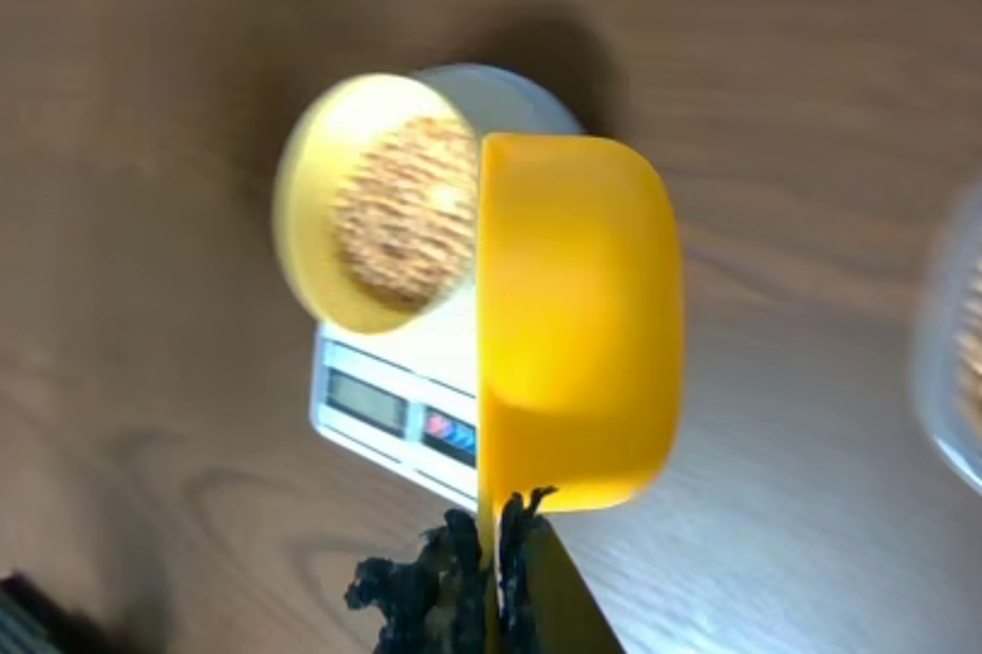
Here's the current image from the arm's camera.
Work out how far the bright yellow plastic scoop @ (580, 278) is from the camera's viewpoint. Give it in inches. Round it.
4 inches
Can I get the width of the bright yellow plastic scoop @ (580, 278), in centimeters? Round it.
3 centimeters
